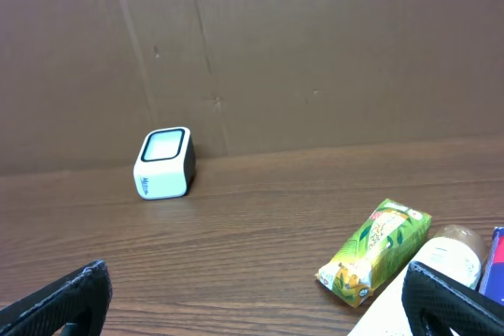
| fingertip plane to the tube (centimetres) | 13.0 |
| end effector tip to the green pack distance (centimetres) | 22.4 |
| end effector lateral offset to the scanner (centimetres; use signs: + is right) | -15.5 |
| L/R of the tube w.r.t. gripper | right |
